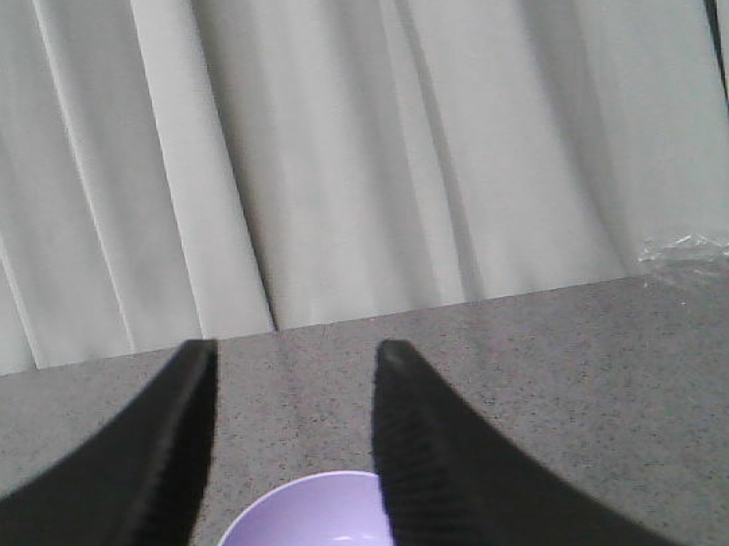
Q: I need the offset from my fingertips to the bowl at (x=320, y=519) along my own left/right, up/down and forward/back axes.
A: 1.8 cm to the right / 26.3 cm down / 23.4 cm forward
